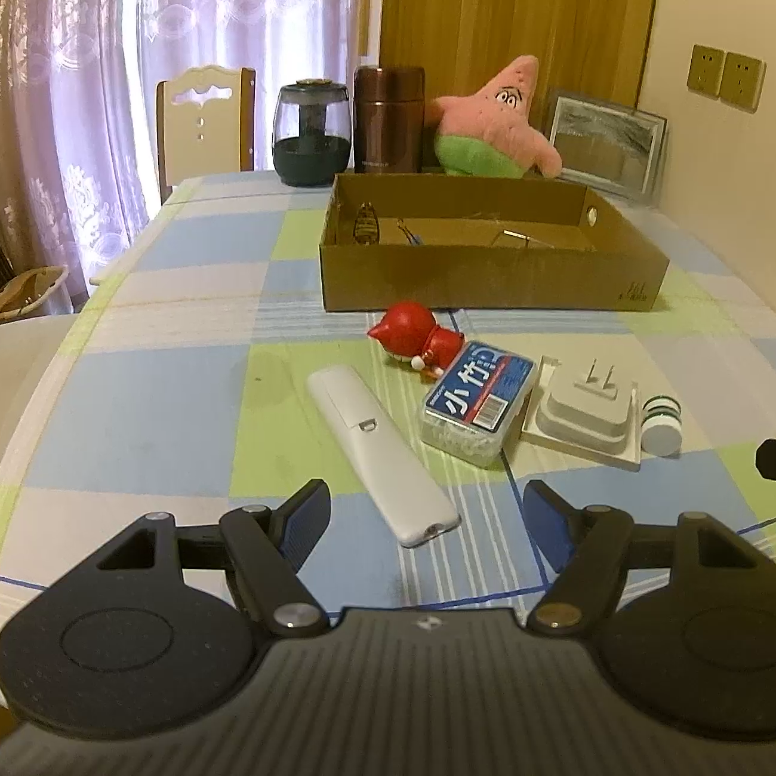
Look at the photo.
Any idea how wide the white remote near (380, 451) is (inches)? About 1.5 in.
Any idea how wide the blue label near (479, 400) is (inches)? About 1.9 in.
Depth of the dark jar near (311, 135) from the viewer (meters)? About 0.591 m.
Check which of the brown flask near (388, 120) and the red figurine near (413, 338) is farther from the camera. The brown flask.
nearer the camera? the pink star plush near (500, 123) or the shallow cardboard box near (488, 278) The shallow cardboard box.
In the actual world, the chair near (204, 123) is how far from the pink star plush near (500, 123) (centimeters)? About 98.6 cm.
